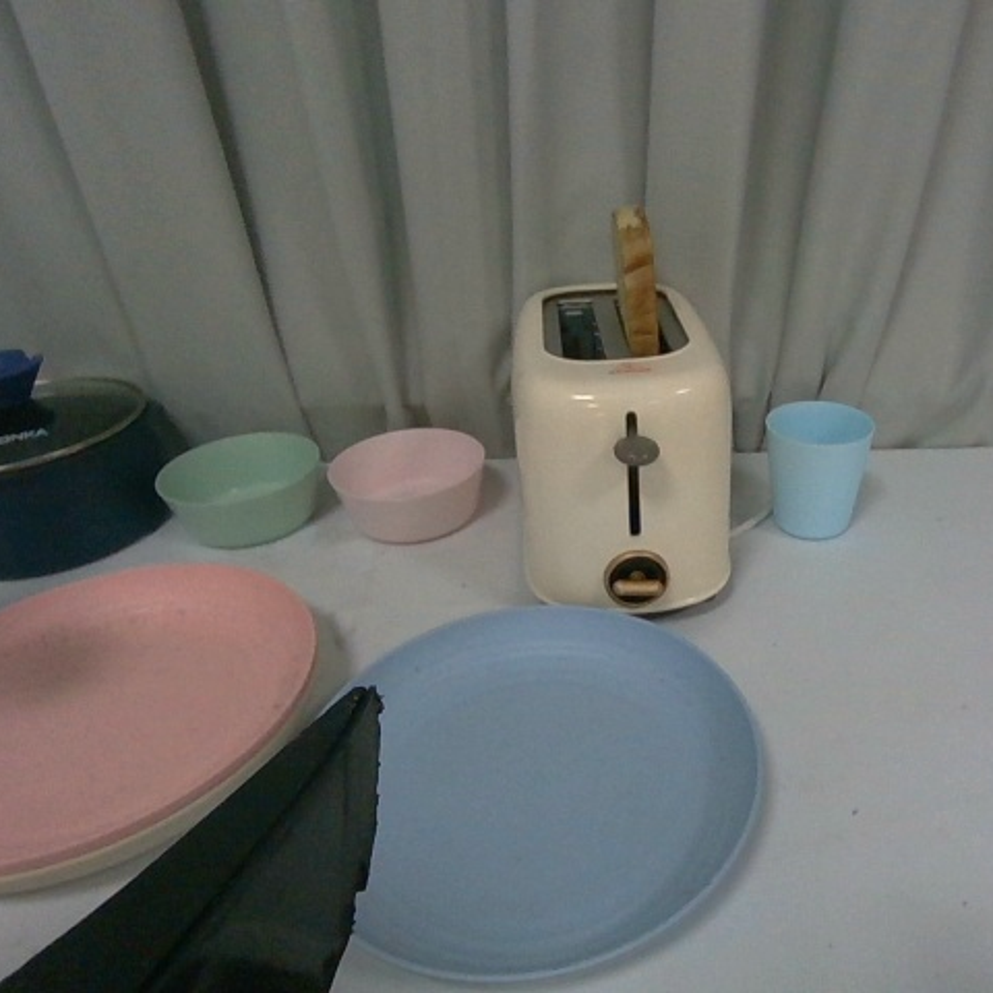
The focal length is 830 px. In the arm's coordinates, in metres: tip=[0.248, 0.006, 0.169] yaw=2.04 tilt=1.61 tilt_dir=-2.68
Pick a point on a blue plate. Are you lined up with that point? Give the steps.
Blue plate: at (572, 774)
Going straight down, the gripper lands: below the image
Gap right in the image ≈ -0.038 m
Gap up in the image ≈ 0.235 m
Image right, in the arm's axes = (cos(yaw), sin(yaw)) = (cos(2.04), sin(2.04)) = (-0.452, 0.892)
Image up, in the arm's axes = (-sin(yaw), cos(yaw)) = (-0.892, -0.452)
Move = gap right × image right + gap up × image up = -0.038 × (-0.452, 0.892) + 0.235 × (-0.892, -0.452) = (-0.192, -0.140) m
New position = tip + move = (0.248, 0.006) + (-0.192, -0.140) = (0.056, -0.134) m
Distance to move = √((-0.192)² + (-0.140)²) = 0.238 m
Lined up (within 0.02 m)? 0.238 ≥ 0.02, so no
